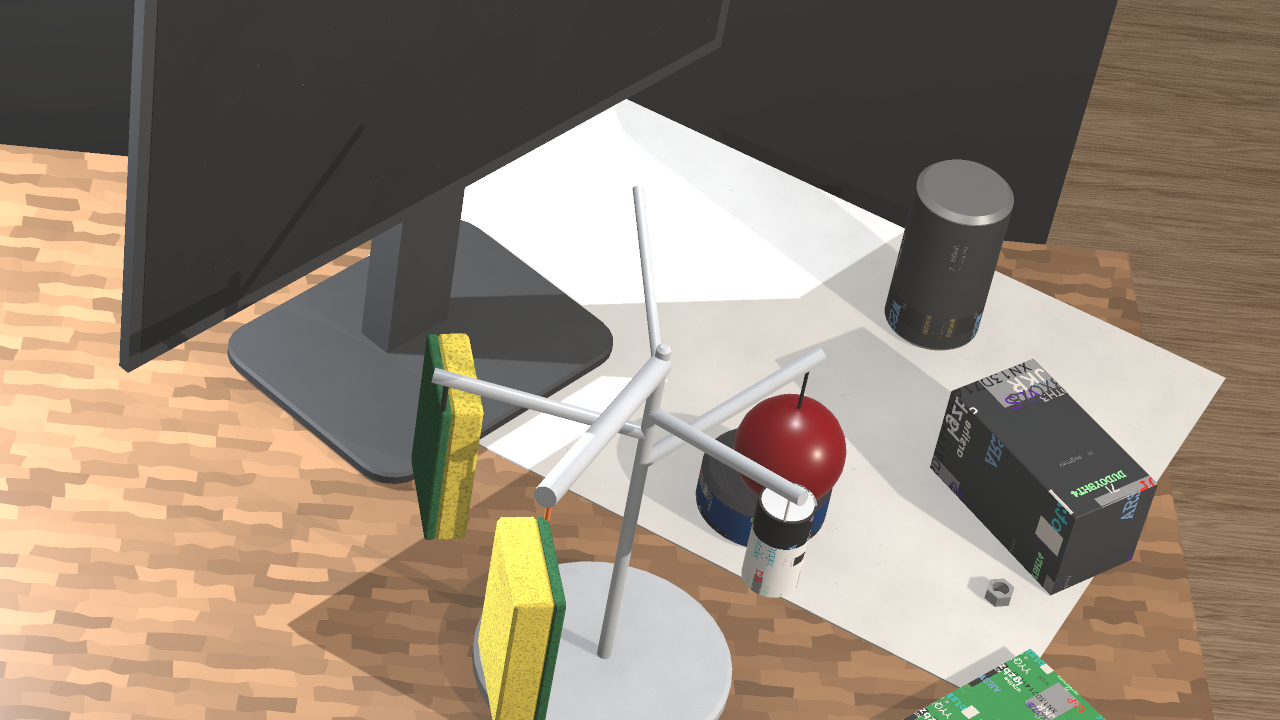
What's the camera depth reading for the ball at pixel (793, 442)? Give it in metres. Roughly is fine. Tell me briefly.
Somewhere near 1.9 m.
What's the camera depth reading for the spot at pixel (1146, 112)? Give it in metres. Roughly is fine. Tell me briefly.
Somewhere near 3.6 m.
What's the camera depth reading for the monitor at pixel (357, 159)? Give it in metres. Roughly is fine. Tell me briefly.
Somewhere near 2.0 m.
What's the camera depth reading for the battery at pixel (777, 544)? Give it in metres. Roughly is fine. Tell me briefly.
Somewhere near 1.8 m.
What's the camera depth reading for the sponge at pixel (446, 440)? Give it in metres. Roughly is fine. Tell me briefly.
Somewhere near 1.9 m.
What's the camera depth reading for the spot at pixel (607, 357)? Give it in metres. Roughly is fine. Tell me briefly.
Somewhere near 2.2 m.
Which one is closer up, the spot at pixel (831, 514) or the spot at pixel (493, 703)? Answer in a sentence.
The spot at pixel (493, 703) is in front.
What's the range from the camera to the spot at pixel (977, 401)? Give it in metres. Roughly is fine. Tell me briefly.
Looks like 2.1 m.
